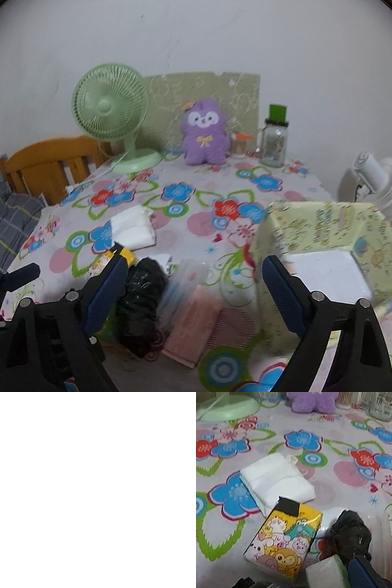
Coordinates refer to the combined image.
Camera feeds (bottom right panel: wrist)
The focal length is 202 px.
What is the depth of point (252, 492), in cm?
25.3
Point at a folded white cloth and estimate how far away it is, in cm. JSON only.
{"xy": [278, 479], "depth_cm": 24.5}
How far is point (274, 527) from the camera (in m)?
0.19
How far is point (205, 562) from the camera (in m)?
0.19
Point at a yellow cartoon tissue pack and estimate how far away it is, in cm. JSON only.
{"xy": [284, 545], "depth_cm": 17.6}
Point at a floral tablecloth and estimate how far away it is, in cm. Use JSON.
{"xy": [202, 466], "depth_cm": 31.1}
